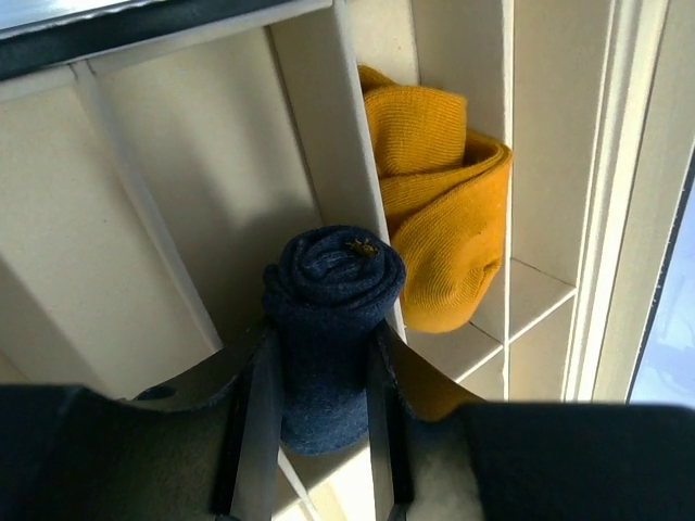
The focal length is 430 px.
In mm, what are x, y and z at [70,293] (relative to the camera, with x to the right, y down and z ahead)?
(-85, 9, 130)

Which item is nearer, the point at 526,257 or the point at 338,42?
the point at 338,42

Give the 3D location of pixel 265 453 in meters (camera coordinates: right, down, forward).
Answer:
(-0.019, 0.044, 0.097)

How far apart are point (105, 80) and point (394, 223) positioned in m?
0.099

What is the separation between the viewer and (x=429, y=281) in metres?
0.158

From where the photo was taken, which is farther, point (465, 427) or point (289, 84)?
point (289, 84)

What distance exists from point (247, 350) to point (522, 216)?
17.9cm

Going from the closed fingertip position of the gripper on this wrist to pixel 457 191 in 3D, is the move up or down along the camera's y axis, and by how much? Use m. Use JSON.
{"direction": "up", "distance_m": 0.042}

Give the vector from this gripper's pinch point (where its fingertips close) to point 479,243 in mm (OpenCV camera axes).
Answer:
(56, -25, 11)

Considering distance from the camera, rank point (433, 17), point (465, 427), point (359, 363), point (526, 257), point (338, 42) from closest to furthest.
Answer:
point (465, 427) → point (338, 42) → point (359, 363) → point (433, 17) → point (526, 257)

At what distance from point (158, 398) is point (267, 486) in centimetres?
4.8

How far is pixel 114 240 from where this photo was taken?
13.0 cm

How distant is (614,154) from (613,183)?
1.5cm

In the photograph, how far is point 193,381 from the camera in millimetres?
79

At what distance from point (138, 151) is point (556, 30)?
16.8cm

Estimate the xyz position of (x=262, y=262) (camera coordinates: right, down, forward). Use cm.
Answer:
(-3.2, 0.0, 16.1)

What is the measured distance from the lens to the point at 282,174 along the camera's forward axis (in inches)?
5.97

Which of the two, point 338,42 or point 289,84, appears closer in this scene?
point 338,42

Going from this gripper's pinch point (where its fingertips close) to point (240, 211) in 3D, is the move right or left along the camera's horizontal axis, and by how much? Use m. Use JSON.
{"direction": "left", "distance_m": 0.031}

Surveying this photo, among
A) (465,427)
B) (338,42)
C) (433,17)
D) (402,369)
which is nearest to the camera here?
(465,427)

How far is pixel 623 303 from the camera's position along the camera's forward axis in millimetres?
243

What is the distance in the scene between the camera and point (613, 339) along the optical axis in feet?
0.850

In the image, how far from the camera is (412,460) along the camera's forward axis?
5.3cm

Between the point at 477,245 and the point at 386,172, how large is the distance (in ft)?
0.148

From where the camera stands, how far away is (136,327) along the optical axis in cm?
14.5

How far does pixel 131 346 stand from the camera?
5.81 inches

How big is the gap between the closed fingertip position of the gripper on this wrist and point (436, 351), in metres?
0.079
